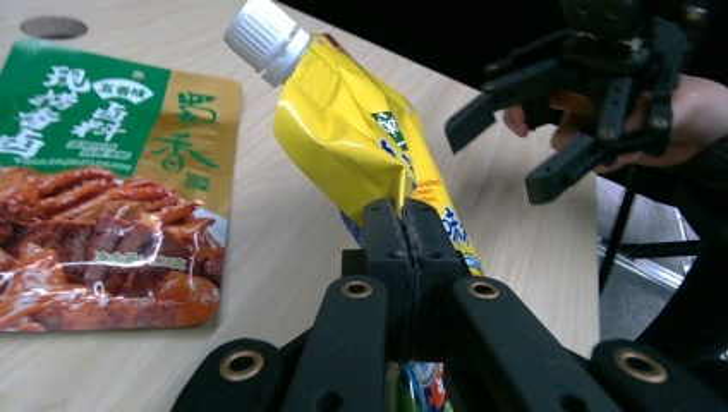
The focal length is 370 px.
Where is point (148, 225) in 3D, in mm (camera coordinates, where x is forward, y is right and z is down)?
(209, -121, 12)

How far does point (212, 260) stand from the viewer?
0.209 metres

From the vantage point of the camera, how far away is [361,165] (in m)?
0.123

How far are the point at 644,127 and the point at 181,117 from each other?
308 mm

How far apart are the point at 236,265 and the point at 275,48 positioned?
129 millimetres

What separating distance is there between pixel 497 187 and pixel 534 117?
0.277ft

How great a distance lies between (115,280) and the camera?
0.185 m

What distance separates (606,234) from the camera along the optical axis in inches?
49.76

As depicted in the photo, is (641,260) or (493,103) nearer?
(493,103)

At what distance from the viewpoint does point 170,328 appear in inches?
7.25

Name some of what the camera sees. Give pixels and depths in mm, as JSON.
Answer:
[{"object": "white cap", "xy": [266, 30], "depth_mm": 135}]

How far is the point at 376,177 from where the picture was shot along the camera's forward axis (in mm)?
127

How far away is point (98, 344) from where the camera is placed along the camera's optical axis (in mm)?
172

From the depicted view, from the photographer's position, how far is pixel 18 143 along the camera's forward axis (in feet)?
0.742

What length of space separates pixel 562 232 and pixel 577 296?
0.062 meters

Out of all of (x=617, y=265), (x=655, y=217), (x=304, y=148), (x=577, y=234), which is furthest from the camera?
(x=655, y=217)

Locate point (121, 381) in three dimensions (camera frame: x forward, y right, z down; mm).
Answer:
(164, -107, 79)

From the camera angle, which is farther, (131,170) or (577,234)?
(577,234)
